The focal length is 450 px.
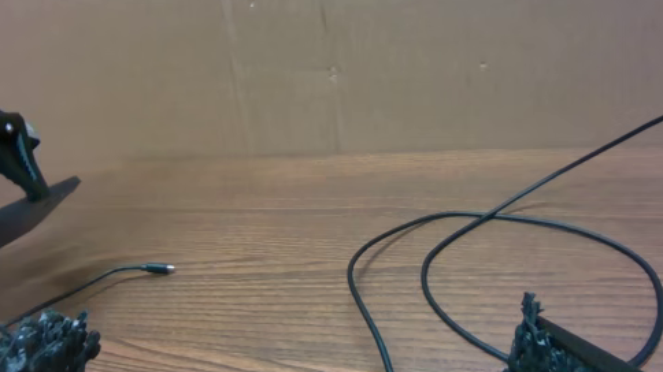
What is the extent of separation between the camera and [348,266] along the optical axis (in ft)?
1.37

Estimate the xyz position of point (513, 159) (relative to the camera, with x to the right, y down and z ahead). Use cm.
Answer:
(22.5, -3.4, 57.0)

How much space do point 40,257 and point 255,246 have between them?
264 mm

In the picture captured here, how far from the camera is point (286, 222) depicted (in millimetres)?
500

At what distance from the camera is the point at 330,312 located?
0.36 metres

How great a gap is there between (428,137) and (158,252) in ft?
1.24

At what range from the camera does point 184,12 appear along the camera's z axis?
2.028 ft

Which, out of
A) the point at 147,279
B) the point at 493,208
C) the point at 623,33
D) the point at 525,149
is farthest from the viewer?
the point at 525,149

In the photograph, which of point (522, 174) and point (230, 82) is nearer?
point (522, 174)

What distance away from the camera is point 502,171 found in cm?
54.4

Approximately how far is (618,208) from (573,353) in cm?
43.9

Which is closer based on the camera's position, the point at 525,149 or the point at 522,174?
the point at 522,174

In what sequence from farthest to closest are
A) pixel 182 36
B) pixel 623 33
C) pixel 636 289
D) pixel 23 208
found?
pixel 182 36 → pixel 623 33 → pixel 636 289 → pixel 23 208

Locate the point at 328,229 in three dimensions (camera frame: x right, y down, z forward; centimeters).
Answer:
(-0.5, 4.6, 47.8)

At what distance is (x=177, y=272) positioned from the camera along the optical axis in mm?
438

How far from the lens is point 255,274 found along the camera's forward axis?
1.391ft

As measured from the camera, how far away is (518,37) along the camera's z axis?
0.54 m

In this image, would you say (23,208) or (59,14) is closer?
(23,208)

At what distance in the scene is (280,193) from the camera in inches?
22.25

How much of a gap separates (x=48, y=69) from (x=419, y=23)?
0.61 metres

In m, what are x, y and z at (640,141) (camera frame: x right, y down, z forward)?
(0.373, -0.054, 0.561)

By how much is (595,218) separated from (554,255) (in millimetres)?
78

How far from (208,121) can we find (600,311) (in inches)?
21.92
